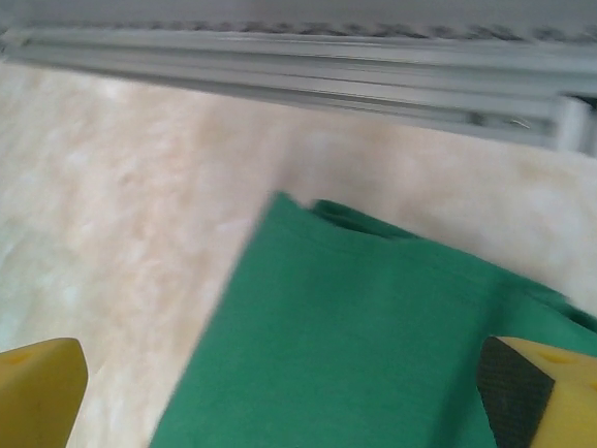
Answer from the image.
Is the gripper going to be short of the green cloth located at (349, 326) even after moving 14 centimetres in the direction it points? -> no
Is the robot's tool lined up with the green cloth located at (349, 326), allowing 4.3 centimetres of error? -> no
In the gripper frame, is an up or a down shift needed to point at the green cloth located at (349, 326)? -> down
